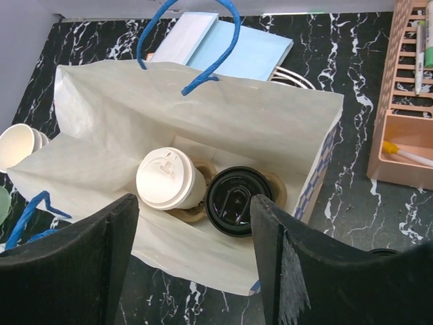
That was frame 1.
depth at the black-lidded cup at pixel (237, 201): 36.0 cm
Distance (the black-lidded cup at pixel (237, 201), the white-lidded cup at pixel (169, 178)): 10.1 cm
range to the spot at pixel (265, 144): 34.5 cm
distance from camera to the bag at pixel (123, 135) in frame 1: 38.2 cm
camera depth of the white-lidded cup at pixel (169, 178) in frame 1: 39.9 cm
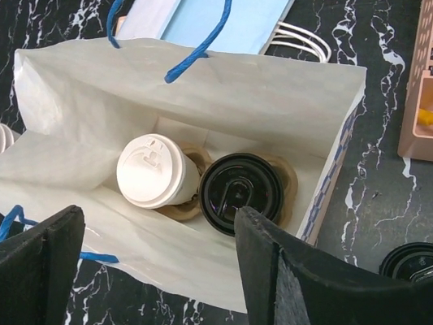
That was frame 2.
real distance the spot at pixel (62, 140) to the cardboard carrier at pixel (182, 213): 19.7 cm
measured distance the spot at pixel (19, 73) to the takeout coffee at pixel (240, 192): 23.7 cm
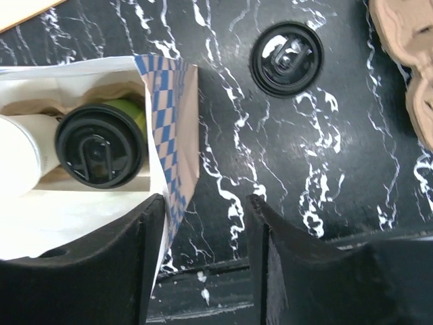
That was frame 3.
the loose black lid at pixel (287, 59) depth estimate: 34.5 cm
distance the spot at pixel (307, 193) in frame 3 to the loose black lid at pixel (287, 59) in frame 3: 18.0 cm
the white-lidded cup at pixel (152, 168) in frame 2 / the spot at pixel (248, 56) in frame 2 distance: 21.1 cm
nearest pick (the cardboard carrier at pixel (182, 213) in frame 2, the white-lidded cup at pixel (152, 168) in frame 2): The white-lidded cup
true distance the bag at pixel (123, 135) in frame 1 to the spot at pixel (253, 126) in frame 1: 17.5 cm
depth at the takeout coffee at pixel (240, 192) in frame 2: 36.6 cm
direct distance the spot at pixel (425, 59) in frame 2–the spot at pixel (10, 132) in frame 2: 54.1 cm
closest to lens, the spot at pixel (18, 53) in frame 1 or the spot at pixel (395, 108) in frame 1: The spot at pixel (395, 108) in frame 1
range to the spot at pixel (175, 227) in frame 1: 39.4 cm
